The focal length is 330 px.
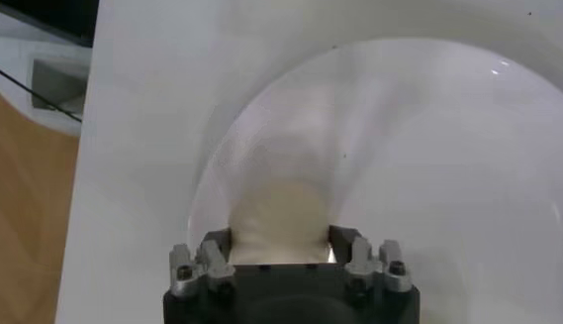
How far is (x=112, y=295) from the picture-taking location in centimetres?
26.9

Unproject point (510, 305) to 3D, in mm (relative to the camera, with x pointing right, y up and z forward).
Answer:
(177, -111, 255)

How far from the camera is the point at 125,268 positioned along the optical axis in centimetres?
27.0

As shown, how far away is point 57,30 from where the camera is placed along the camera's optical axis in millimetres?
717

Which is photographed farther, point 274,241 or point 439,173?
point 439,173

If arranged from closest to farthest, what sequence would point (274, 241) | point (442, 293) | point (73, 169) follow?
1. point (274, 241)
2. point (442, 293)
3. point (73, 169)

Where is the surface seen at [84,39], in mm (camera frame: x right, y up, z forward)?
(-468, 291, 765)

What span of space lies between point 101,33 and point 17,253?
1220 millimetres

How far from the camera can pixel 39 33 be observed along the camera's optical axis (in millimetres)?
819

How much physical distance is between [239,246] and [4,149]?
131.1 cm

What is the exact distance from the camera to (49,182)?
1.110 meters

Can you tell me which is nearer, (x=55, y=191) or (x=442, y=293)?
(x=442, y=293)

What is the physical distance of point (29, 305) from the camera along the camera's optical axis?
1112mm

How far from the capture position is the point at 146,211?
0.891 feet

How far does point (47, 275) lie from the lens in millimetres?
1110

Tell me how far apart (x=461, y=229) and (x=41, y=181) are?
1.299 meters

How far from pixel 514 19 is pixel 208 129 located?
0.872 feet

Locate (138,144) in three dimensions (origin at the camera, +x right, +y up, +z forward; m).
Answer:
(-0.122, 0.015, 0.274)

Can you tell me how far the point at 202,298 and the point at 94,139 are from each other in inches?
8.08

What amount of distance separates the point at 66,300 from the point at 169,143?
0.158 metres

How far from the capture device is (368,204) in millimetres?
262

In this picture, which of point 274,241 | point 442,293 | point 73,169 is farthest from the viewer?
point 73,169

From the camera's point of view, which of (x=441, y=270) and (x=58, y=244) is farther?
(x=58, y=244)
